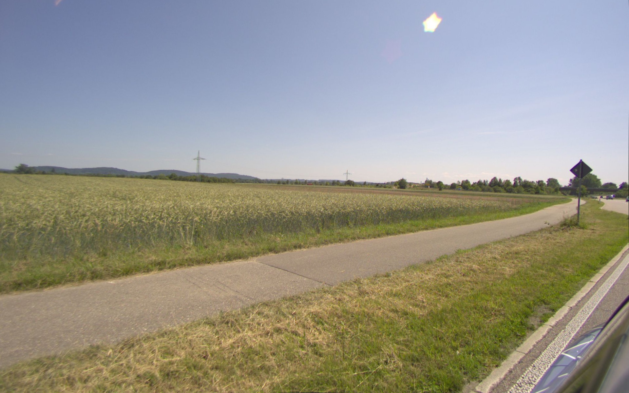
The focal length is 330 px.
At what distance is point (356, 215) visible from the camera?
13.3 metres

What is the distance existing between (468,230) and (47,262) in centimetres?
1357

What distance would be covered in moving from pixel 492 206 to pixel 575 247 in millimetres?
16557

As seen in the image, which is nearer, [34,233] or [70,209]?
[34,233]

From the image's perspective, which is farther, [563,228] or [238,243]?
[563,228]

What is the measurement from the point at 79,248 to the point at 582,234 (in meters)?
15.8

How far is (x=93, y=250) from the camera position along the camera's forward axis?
23.1 feet

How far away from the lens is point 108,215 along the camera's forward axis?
8.30 m

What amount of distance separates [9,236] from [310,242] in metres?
6.52

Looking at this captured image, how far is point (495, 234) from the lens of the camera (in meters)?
12.2

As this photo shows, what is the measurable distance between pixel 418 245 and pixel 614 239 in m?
6.65

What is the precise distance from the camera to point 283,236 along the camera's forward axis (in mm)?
9788

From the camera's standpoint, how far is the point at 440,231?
42.3 feet

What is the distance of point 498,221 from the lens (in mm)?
17357

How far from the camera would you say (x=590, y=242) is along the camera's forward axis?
932 cm

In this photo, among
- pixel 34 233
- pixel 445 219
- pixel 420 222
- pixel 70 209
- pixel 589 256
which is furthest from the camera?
pixel 445 219

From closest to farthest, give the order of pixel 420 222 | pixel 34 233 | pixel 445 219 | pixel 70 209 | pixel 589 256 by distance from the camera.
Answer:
pixel 34 233 → pixel 589 256 → pixel 70 209 → pixel 420 222 → pixel 445 219

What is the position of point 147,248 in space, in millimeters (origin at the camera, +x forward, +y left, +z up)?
(7408, 3712, -1229)

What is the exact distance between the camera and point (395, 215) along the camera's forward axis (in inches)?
585

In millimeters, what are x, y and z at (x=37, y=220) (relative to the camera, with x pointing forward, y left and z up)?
(7649, 6407, -638)

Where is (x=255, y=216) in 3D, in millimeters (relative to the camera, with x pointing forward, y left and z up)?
(10282, 1745, -740)

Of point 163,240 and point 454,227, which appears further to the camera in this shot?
point 454,227

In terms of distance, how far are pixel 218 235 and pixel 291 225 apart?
2509 millimetres
